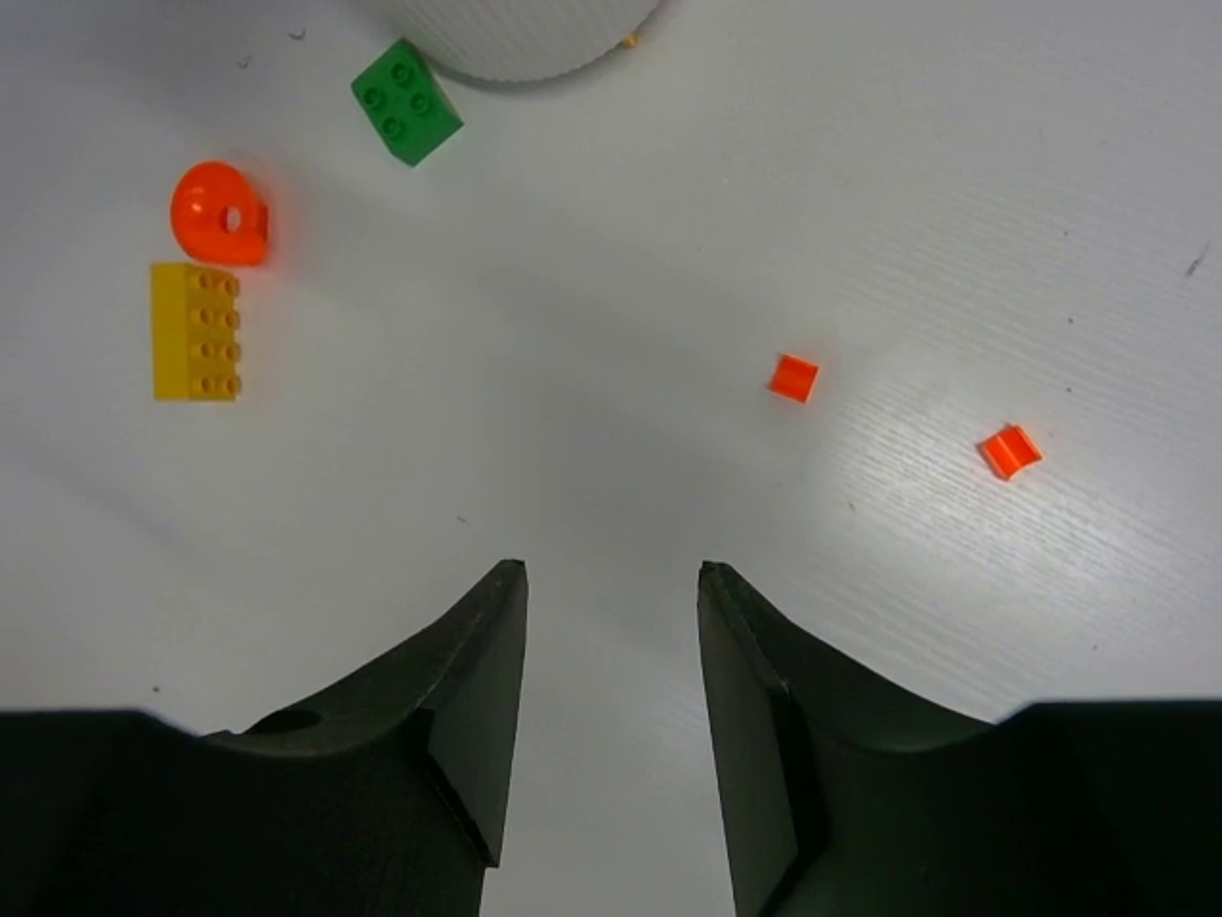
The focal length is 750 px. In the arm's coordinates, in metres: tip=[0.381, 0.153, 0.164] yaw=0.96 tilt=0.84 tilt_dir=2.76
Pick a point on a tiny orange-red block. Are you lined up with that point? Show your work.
Tiny orange-red block: at (1012, 449)
Where the gripper would land if lowered vertically: (718, 499)
Gap right in the picture ≈ 0.116 m
Gap up in the picture ≈ 0.021 m
Picture right, in the arm's axes = (cos(yaw), sin(yaw)) = (cos(0.96), sin(0.96)) = (0.574, 0.819)
Picture up, in the arm's axes = (-sin(yaw), cos(yaw)) = (-0.819, 0.574)
Move = gap right × picture right + gap up × picture up = 0.116 × (0.574, 0.819) + 0.021 × (-0.819, 0.574) = (0.049, 0.107) m
New position = tip + move = (0.381, 0.153) + (0.049, 0.107) = (0.430, 0.260) m
Length of the move = √(0.049² + 0.107²) = 0.118 m
Lined up (within 0.02 m)? 0.118 ≥ 0.02, so no
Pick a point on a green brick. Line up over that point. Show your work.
Green brick: at (401, 96)
Where the gripper would land if lowered vertically: (718, 499)
Gap right in the picture ≈ -0.134 m
Gap up in the picture ≈ 0.176 m
Picture right, in the arm's axes = (cos(yaw), sin(yaw)) = (cos(0.96), sin(0.96)) = (0.574, 0.819)
Picture up, in the arm's axes = (-sin(yaw), cos(yaw)) = (-0.819, 0.574)
Move = gap right × picture right + gap up × picture up = -0.134 × (0.574, 0.819) + 0.176 × (-0.819, 0.574) = (-0.221, -0.009) m
New position = tip + move = (0.381, 0.153) + (-0.221, -0.009) = (0.160, 0.144) m
Length of the move = √((-0.221)² + (-0.009)²) = 0.221 m
Lined up already (within 0.02 m)? 0.221 ≥ 0.02, so no
